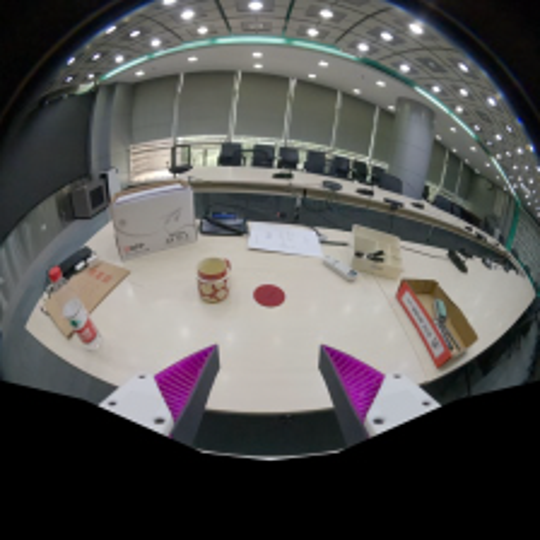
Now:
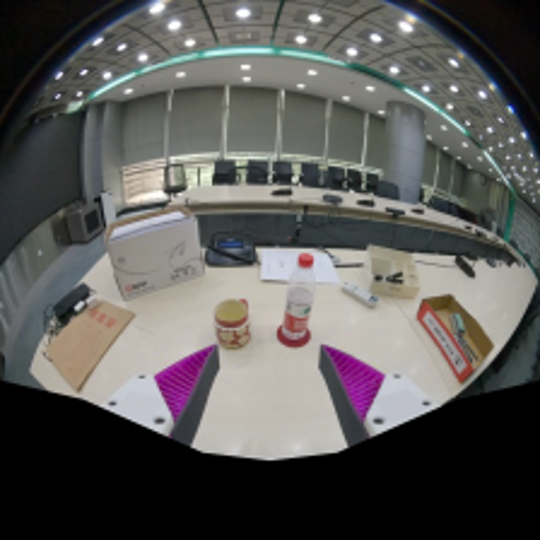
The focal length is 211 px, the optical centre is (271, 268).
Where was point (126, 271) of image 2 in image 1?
[126, 232]
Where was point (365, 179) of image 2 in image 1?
[370, 172]
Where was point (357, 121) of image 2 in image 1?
[367, 114]
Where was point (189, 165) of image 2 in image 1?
[196, 146]
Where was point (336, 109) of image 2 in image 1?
[346, 101]
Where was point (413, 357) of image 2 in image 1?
[386, 332]
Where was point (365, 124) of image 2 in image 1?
[375, 117]
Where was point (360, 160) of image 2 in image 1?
[367, 152]
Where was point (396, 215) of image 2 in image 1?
[394, 207]
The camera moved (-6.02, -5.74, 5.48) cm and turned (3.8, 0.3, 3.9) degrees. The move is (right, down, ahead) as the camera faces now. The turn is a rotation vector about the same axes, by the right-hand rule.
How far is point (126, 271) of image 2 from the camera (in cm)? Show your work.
In image 1: (126, 232)
Lens distortion: too large to triangulate
Estimated depth ≈ 54.6 cm
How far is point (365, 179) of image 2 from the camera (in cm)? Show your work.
In image 1: (370, 172)
Lens distortion: too large to triangulate
Estimated depth ≈ 550.2 cm
